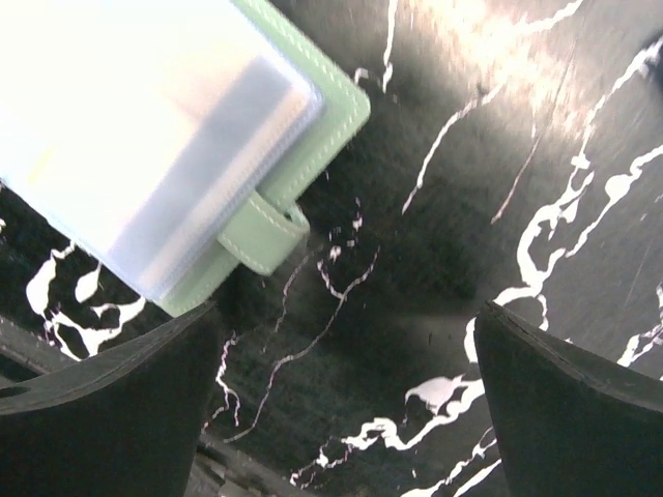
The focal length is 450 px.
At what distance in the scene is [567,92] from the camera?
129mm

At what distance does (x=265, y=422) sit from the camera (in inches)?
7.44

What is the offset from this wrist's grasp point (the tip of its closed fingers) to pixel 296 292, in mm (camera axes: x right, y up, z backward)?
(-18, 5, -15)

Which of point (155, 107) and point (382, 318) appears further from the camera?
point (382, 318)

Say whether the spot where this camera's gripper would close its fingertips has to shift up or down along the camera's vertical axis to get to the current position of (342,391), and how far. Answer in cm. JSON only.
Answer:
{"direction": "down", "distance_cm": 3.7}

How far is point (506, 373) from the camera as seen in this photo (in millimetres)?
116

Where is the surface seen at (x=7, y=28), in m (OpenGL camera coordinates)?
(-0.088, 0.060, -0.126)

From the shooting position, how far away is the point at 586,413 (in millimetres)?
75

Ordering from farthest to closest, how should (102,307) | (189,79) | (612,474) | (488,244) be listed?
(102,307), (488,244), (189,79), (612,474)

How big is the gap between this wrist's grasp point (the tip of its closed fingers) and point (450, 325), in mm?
41

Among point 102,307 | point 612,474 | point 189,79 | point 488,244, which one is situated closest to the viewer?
point 612,474

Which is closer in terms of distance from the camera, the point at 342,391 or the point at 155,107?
the point at 155,107

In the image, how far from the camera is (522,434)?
0.343 feet

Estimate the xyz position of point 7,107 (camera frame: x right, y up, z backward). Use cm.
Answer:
(-9.2, 4.0, -13.2)

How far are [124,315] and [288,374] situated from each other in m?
0.067

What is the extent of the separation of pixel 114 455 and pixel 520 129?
133mm

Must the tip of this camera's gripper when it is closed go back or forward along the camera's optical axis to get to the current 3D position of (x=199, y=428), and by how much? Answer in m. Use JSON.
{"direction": "back", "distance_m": 0.021}

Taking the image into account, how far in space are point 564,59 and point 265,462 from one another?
0.626ft

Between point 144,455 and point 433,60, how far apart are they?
125 mm

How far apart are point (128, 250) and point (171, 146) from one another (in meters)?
0.040

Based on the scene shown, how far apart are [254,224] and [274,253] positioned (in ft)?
0.037

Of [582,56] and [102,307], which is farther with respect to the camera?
[102,307]

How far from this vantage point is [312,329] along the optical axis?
0.556 feet

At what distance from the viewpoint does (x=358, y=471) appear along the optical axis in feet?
0.634

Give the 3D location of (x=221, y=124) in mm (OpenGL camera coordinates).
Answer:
(-30, 34, -125)

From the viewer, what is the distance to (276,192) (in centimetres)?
14.1

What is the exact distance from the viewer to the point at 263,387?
182 mm
